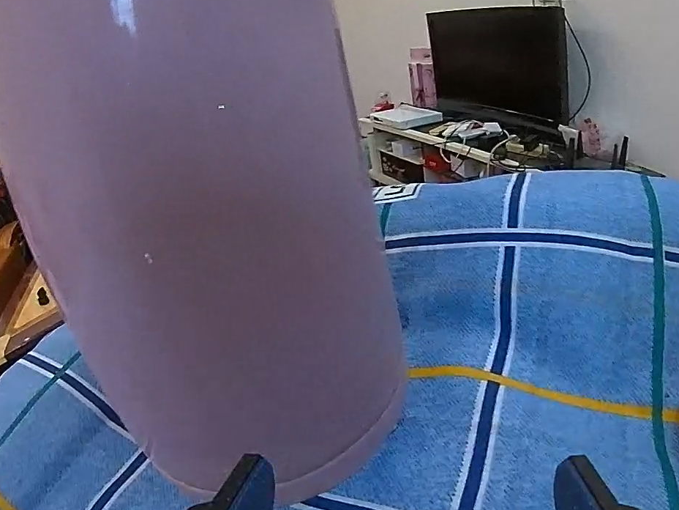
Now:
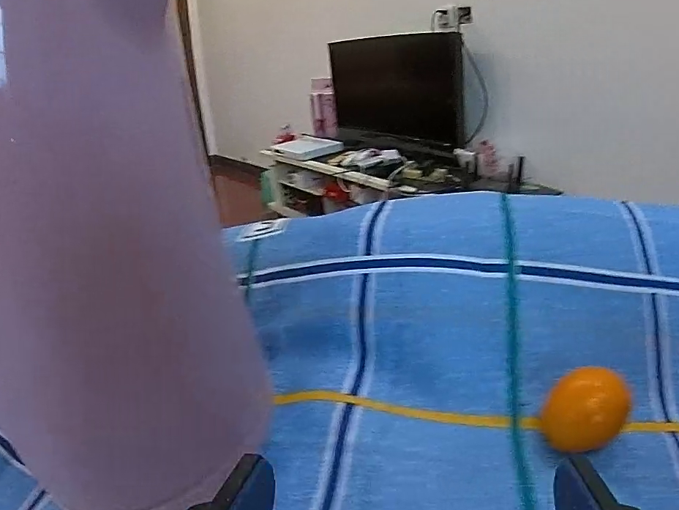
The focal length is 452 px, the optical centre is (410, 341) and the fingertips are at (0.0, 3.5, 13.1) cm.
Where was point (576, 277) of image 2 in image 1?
out of view
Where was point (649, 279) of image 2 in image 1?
out of view
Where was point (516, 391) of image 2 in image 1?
[661, 382]
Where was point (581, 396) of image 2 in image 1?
out of view
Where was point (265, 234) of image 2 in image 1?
[396, 198]
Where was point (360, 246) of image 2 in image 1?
[504, 218]
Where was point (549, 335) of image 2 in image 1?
out of view
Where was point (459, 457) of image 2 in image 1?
[605, 447]
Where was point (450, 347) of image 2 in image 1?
[595, 330]
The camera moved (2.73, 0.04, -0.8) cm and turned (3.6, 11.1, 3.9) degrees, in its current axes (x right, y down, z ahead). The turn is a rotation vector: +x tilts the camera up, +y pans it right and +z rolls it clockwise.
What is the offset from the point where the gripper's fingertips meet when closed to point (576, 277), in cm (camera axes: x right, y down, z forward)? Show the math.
In image 1: out of view, so can't triangulate
Estimated depth: about 22.1 cm
Right of the camera: about 8.6 cm
Down from the camera: about -3.3 cm
Offset = (right, down, depth) - fingertips = (8.6, -3.3, 22.1) - (0.0, 3.5, 13.1) = (8.6, -6.8, 9.0) cm
Would closing now pinch that exact spot? no
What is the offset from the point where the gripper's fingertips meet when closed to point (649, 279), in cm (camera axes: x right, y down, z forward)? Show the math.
In image 1: out of view, so can't triangulate
Estimated depth: about 21.8 cm
Right of the camera: about 12.9 cm
Down from the camera: about -3.3 cm
Offset = (right, down, depth) - fingertips = (12.9, -3.3, 21.8) - (0.0, 3.5, 13.1) = (12.9, -6.8, 8.7) cm
Would closing now pinch that exact spot? no
